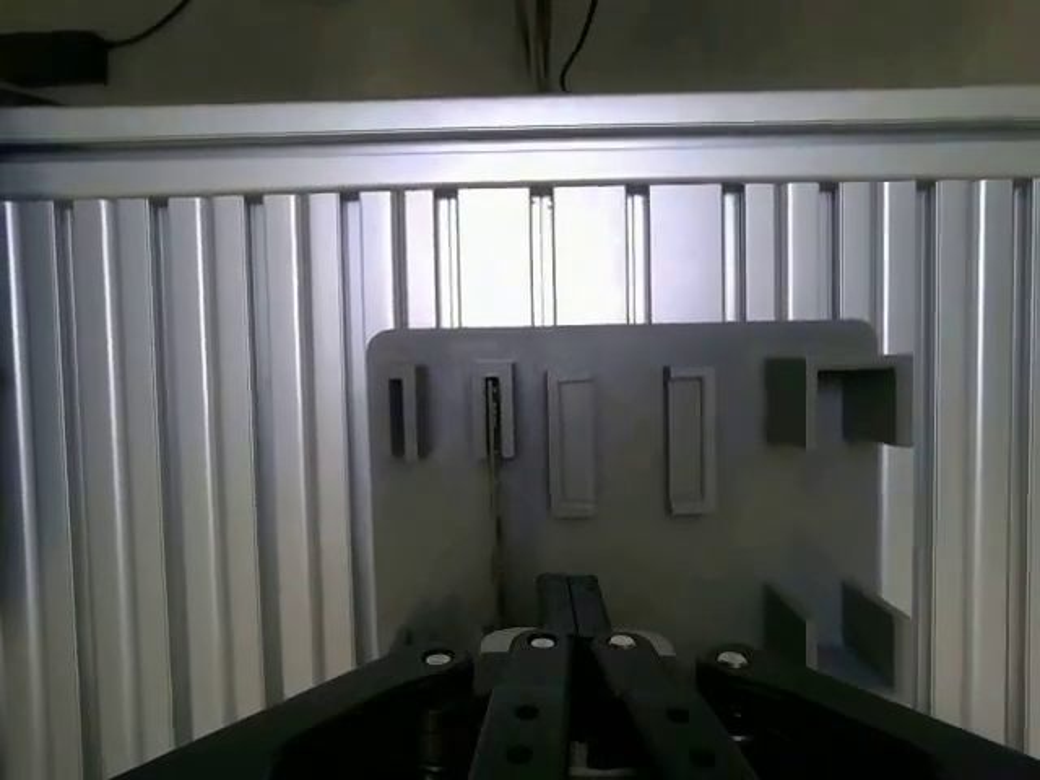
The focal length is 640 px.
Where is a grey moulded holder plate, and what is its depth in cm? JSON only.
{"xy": [688, 463], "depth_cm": 25.2}
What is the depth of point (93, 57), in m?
1.10
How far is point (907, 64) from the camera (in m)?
1.06
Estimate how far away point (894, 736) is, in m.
0.08
